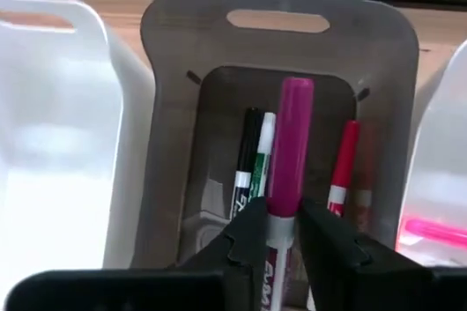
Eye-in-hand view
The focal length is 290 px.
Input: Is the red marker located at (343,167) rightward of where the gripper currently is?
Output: yes
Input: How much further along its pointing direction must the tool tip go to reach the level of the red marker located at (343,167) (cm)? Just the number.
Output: 8.6
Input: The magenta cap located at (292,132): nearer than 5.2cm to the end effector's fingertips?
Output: yes
